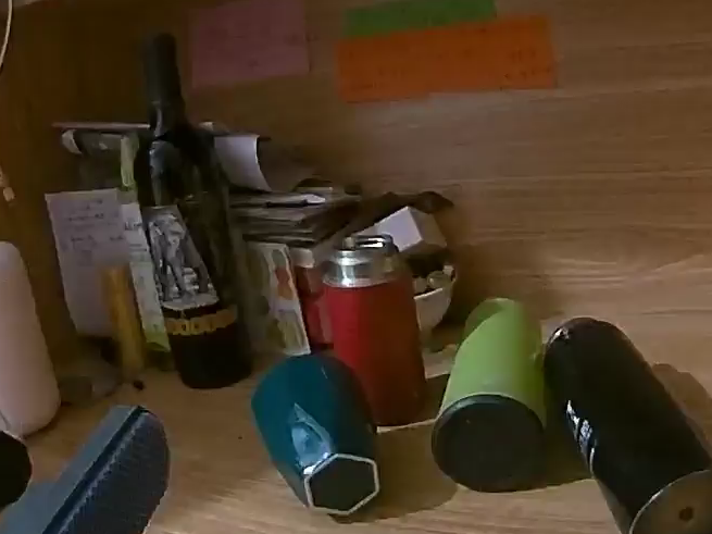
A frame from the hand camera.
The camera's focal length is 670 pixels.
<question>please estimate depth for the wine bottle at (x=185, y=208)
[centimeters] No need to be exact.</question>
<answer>50 centimeters</answer>
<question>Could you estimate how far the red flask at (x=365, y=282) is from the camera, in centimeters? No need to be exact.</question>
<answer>44 centimeters</answer>
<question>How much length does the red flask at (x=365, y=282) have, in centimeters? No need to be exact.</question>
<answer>14 centimeters</answer>
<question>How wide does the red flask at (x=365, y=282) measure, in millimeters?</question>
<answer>61 millimeters</answer>
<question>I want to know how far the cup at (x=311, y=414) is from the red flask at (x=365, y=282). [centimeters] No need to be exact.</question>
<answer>10 centimeters</answer>
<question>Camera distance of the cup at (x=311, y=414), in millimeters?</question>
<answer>368 millimeters</answer>
